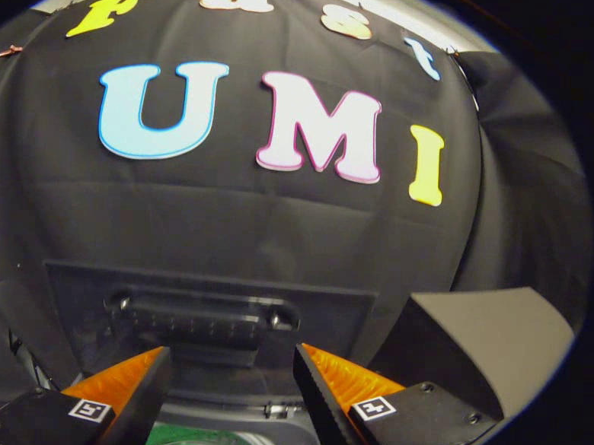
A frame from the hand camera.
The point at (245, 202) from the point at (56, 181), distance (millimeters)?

I get 511 mm.

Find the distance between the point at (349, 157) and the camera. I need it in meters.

Estimated at 0.671 m.

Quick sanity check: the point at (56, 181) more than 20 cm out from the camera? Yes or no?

yes

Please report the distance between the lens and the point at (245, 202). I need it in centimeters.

About 59.6 cm from the camera.

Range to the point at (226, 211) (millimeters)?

584 mm, roughly.

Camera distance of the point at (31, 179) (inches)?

14.5 in, roughly.

